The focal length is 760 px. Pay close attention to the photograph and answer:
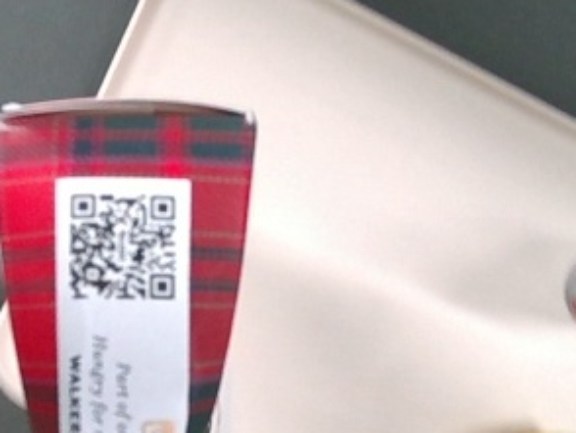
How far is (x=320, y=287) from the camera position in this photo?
421 millimetres

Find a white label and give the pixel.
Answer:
[126, 347]

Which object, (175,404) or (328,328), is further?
(328,328)

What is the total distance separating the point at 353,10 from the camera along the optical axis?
402 mm

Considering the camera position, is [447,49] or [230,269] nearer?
[230,269]

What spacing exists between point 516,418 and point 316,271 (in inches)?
5.93

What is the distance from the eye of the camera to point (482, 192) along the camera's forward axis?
1.413 ft

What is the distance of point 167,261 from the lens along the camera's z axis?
0.105 metres

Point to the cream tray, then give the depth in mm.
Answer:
(398, 249), 426 mm

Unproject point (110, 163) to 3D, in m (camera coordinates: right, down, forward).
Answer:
(-0.024, -0.007, 0.103)

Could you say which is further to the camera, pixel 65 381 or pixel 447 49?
pixel 447 49

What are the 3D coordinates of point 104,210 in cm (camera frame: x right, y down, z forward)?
(-2.5, -0.1, 10.3)

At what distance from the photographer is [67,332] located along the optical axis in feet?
0.338

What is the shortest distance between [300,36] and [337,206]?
91 millimetres

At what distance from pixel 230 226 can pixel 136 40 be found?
0.297m

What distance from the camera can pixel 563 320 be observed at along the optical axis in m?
0.451

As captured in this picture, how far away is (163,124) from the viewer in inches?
4.09

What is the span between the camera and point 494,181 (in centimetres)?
43.1

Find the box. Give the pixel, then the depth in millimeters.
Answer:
[126,306], 104 millimeters

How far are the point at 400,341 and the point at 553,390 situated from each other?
0.098 m
